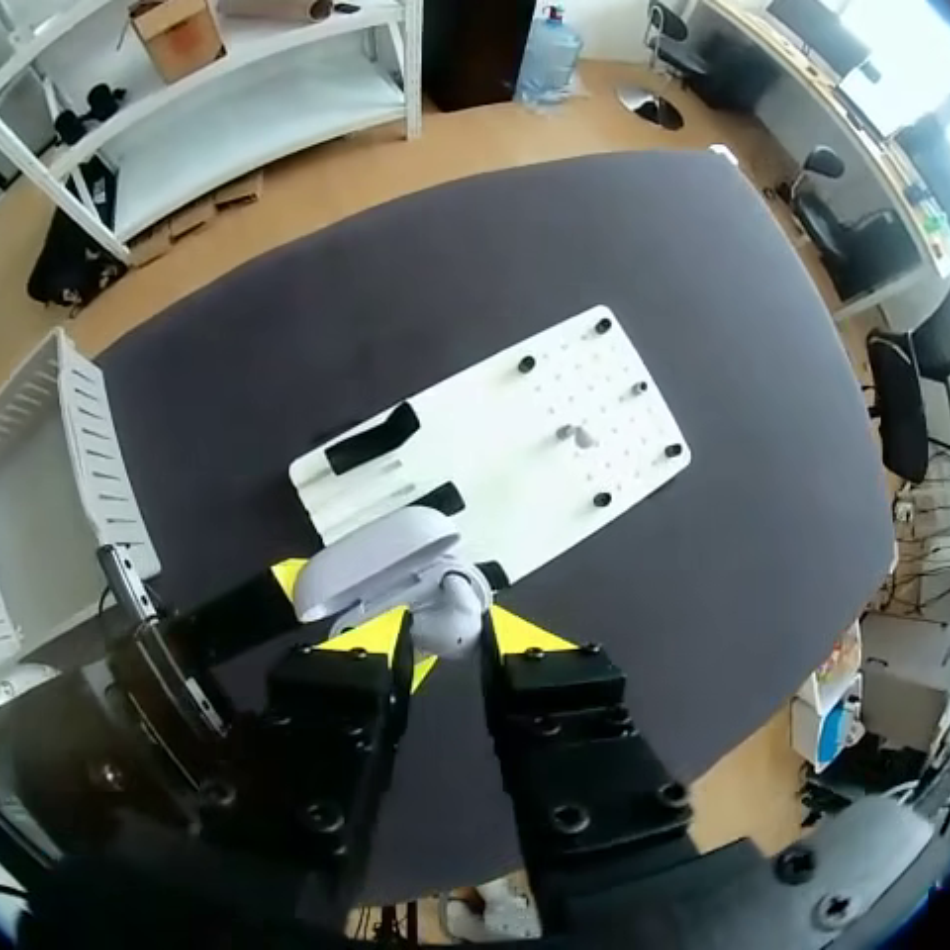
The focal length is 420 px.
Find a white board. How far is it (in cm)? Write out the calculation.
Location: (491, 424)
Edge pixels: (444, 381), (545, 562)
Apparent size = √((545 − 444)² + (562 − 381)²) = 207 px
Physical size ≈ 15.8 cm
Depth = focal length × physical size ÷ apparent size = 420 × 15.8 ÷ 207 = 32.1 cm
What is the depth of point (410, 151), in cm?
116.6
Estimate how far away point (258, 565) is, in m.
0.295
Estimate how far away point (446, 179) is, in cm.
116.1
